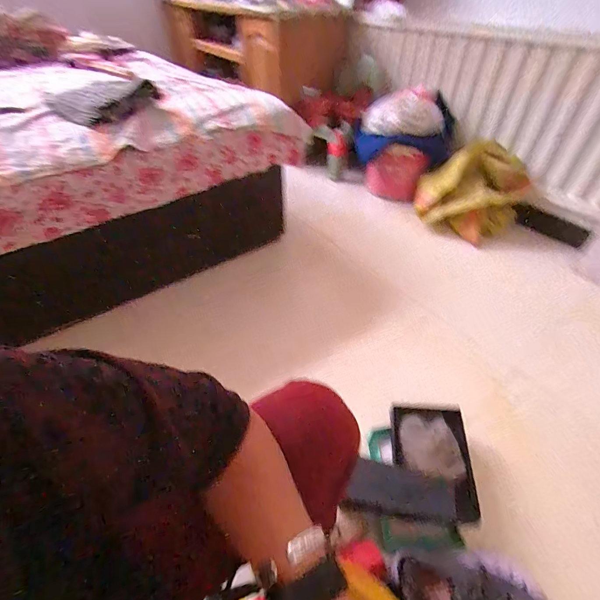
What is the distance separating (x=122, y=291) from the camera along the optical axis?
1035 mm

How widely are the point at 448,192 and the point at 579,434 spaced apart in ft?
3.098

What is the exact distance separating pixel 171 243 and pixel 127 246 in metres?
0.125

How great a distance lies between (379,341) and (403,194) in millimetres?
886

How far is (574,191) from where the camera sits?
50.44 inches

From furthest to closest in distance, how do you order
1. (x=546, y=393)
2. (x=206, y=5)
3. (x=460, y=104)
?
(x=206, y=5)
(x=460, y=104)
(x=546, y=393)

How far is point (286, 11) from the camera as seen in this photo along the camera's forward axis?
5.006 ft

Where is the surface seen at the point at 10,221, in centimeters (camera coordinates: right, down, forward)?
(-64.9, -17.5, 73.4)

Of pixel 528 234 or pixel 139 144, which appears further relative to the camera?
pixel 528 234

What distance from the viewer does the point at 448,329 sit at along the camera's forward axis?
1123 millimetres

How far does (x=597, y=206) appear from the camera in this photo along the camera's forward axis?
4.058ft

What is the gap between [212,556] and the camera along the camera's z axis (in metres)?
0.287

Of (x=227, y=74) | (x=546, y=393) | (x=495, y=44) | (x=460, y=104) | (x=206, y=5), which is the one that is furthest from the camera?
(x=227, y=74)

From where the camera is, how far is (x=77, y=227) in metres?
0.814

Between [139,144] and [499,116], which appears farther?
[499,116]

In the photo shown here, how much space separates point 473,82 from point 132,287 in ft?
5.496

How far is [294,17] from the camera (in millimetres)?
1568

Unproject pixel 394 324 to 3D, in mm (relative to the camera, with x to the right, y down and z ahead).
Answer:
(352, 90, 1215)

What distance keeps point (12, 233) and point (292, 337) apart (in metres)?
0.951

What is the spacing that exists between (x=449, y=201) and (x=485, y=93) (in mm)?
559

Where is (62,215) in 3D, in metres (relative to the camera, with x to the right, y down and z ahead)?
(-0.574, -0.205, 0.791)

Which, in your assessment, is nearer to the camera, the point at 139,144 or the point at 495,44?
the point at 139,144

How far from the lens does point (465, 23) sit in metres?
1.414
